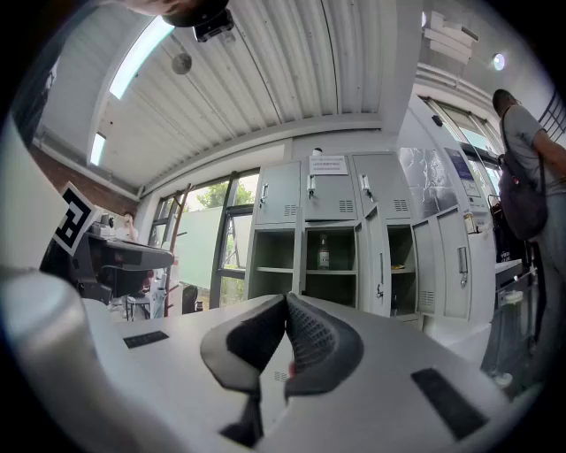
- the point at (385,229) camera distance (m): 0.34
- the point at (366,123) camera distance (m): 1.20
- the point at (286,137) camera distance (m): 1.54
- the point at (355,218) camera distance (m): 0.61
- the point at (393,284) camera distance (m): 0.74
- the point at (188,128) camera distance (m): 1.45
